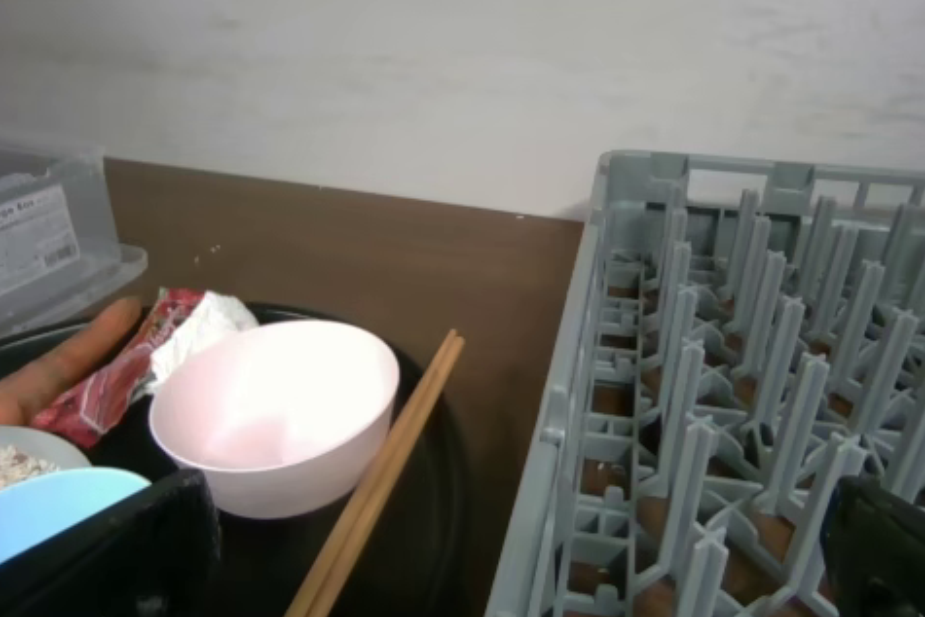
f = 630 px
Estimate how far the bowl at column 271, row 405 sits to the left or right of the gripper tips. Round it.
5 inches left
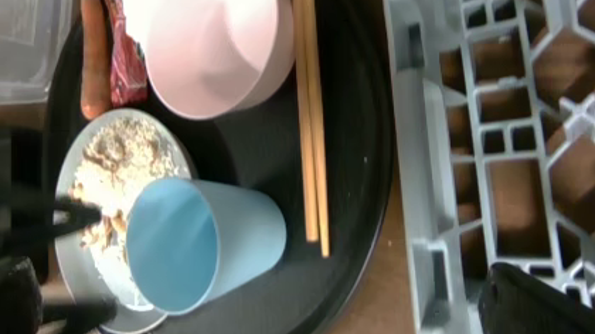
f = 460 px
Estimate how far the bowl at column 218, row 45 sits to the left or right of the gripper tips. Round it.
1 inch left
